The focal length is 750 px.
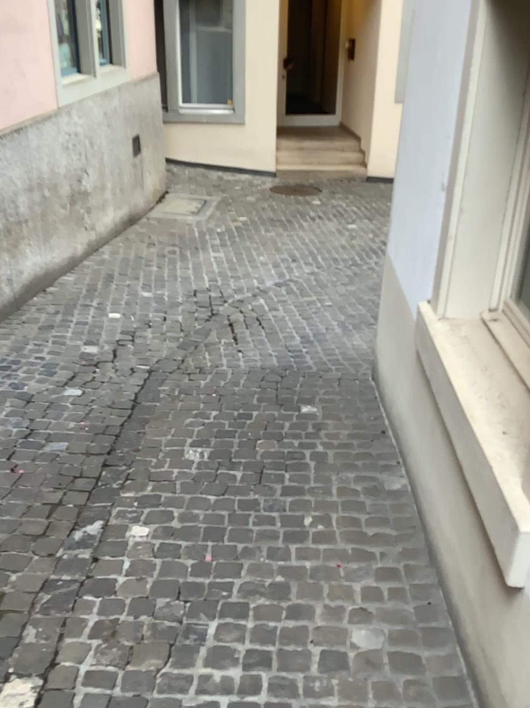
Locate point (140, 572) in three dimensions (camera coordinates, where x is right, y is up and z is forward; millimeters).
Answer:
(-421, -737, 2520)

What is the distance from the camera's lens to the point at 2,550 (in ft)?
8.58

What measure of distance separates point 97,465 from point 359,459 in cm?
113

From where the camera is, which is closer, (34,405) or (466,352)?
(466,352)

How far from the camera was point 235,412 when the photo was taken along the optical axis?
12.2ft

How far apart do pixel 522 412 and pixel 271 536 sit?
1.14 metres

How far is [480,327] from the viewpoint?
2.50m

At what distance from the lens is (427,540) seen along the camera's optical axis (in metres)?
2.63

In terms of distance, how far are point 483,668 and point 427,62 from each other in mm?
2099

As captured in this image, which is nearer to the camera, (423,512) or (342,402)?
(423,512)

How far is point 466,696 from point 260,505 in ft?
3.78

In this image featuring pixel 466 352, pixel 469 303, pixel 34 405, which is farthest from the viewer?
pixel 34 405

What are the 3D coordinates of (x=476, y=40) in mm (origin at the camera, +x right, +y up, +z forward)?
(643, 950, 2309)

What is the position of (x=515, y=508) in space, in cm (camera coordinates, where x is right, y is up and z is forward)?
(55, -34, 164)

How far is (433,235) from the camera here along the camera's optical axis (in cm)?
273

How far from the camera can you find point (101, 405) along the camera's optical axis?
379 centimetres

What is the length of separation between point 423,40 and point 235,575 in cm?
206

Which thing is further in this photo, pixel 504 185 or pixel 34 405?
pixel 34 405

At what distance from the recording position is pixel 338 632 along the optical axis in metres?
2.22

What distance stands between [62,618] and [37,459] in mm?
1087

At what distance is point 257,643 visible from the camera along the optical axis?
218 cm

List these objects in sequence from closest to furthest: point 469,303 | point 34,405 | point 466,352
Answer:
point 466,352 < point 469,303 < point 34,405

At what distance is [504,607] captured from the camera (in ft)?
5.82
